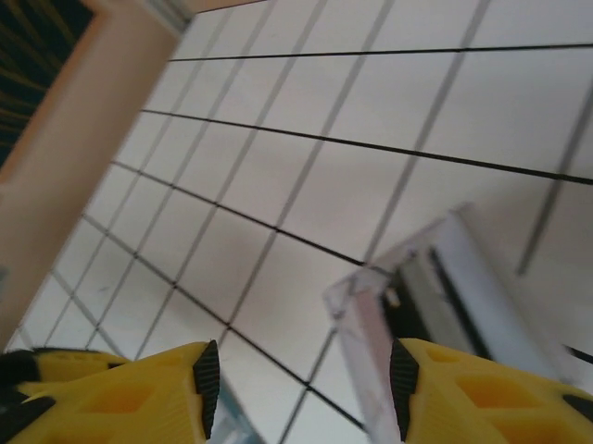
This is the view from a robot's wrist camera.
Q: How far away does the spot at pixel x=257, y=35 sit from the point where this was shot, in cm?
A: Approximately 49.7cm.
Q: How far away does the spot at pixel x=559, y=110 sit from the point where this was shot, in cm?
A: Approximately 24.5cm.
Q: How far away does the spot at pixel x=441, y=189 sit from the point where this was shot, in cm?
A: Approximately 27.2cm.
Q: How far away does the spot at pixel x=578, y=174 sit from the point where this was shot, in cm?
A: Approximately 22.5cm.
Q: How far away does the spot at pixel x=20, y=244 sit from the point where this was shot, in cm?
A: Approximately 59.4cm.
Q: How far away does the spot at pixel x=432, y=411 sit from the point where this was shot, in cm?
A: Approximately 6.6cm.
